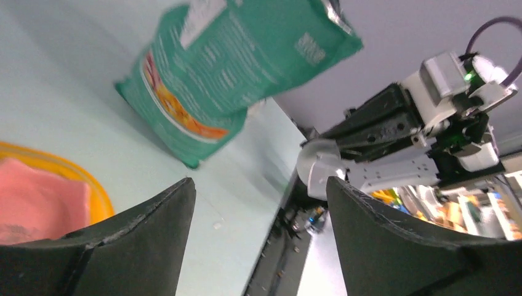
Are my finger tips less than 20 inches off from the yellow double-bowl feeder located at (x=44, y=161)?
yes
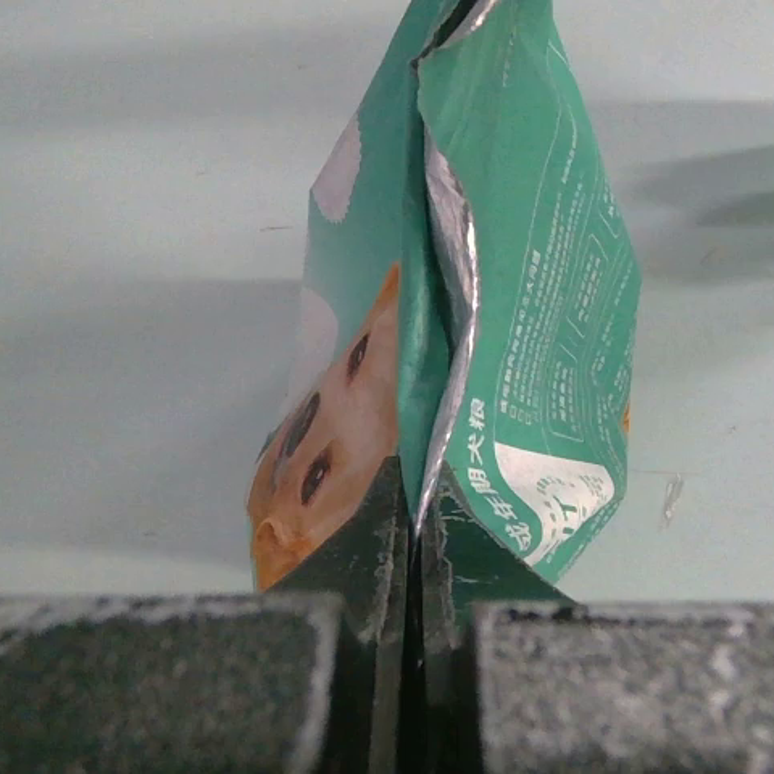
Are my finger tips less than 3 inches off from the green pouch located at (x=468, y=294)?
yes
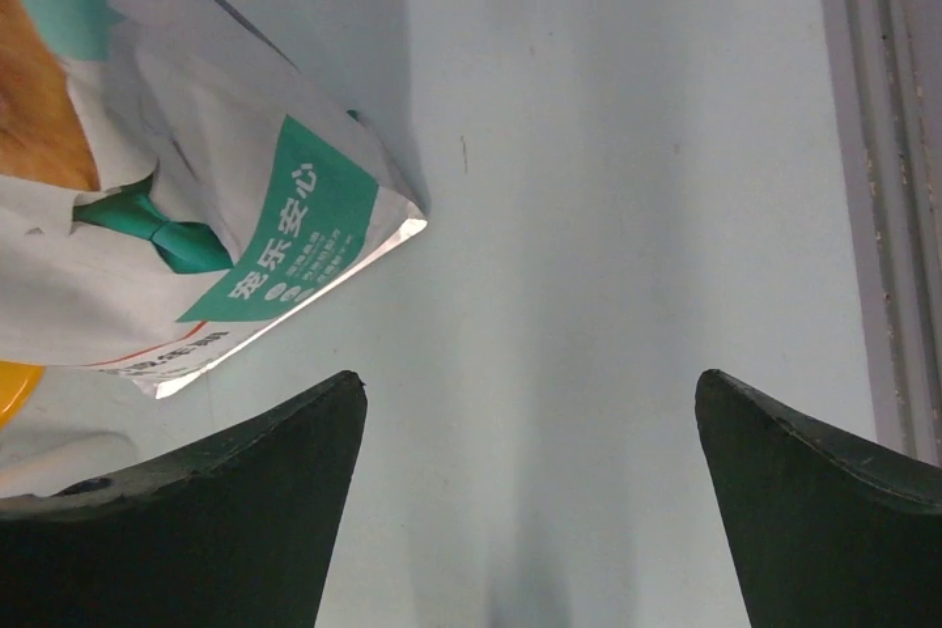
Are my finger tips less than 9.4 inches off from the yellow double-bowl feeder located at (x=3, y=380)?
no
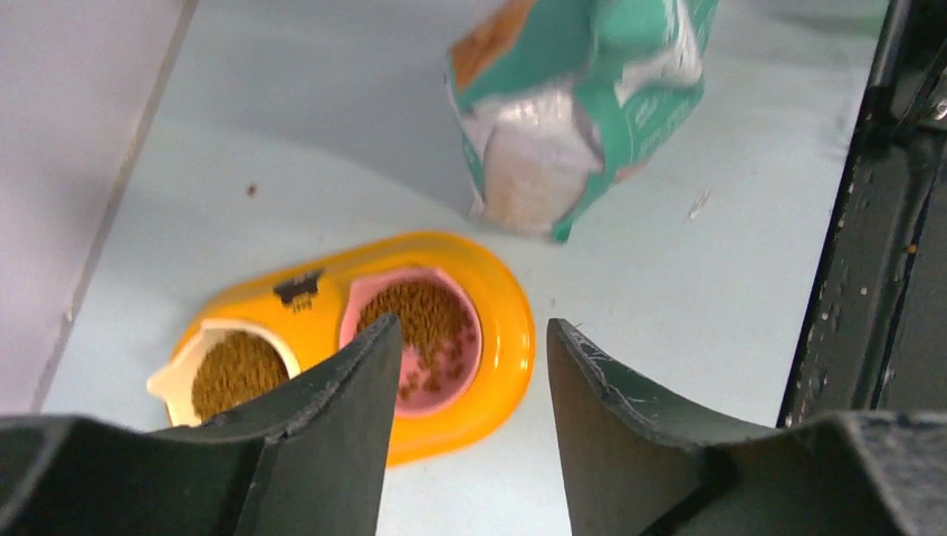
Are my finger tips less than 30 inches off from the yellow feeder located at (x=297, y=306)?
yes
